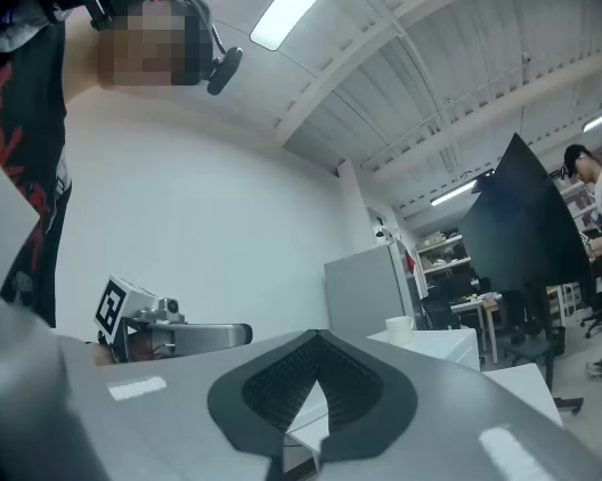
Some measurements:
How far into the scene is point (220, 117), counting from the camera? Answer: About 1.34 m
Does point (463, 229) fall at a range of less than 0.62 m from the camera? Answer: No
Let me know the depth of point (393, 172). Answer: About 2.06 m
